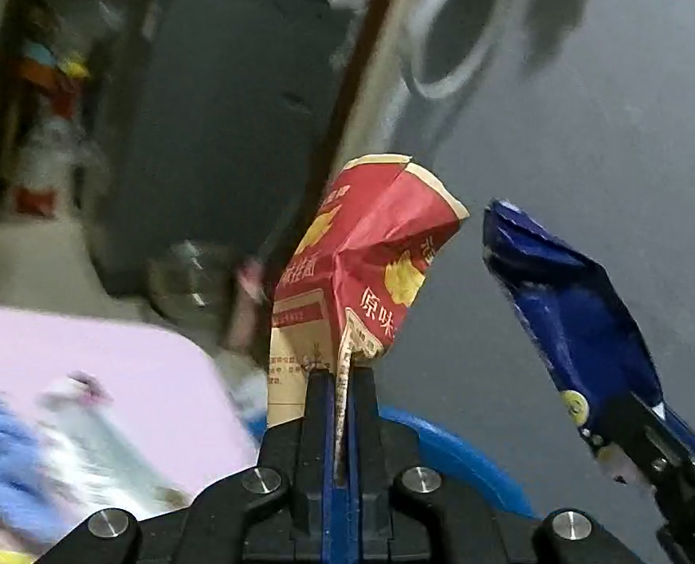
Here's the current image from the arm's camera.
Question: The spot at pixel 221,83 — depth?
Answer: roughly 1054 millimetres

Question: Tell me how far into the scene the spot at pixel 25,273 sits, measured from the camera.
Answer: roughly 1133 millimetres

Question: depth from camera for the spot at pixel 102,302
Answer: roughly 1167 millimetres

Question: Where along the depth axis is the spot at pixel 63,221, counting from the camera?
Answer: roughly 1448 millimetres

Question: Guess how far the spot at pixel 641,323 is from the lens.
Answer: roughly 594 millimetres

Question: Which is nearer to the camera, would you say: the spot at pixel 41,33 or the spot at pixel 308,437?
Answer: the spot at pixel 308,437

